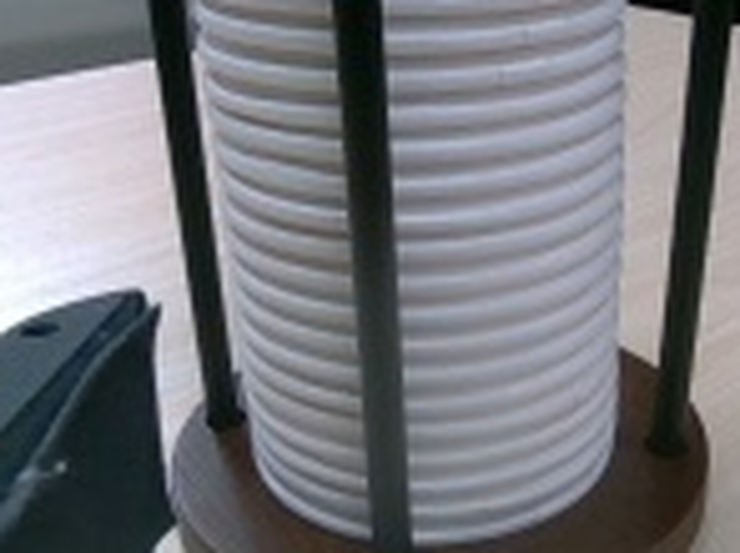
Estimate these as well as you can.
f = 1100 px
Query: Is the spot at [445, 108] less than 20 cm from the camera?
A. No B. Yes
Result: B
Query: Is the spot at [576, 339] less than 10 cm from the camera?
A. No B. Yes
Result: A
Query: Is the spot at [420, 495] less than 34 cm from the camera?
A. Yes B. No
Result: A
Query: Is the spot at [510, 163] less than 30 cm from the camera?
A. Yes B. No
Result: A
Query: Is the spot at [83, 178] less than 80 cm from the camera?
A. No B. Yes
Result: B
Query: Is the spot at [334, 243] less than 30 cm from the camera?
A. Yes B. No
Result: A
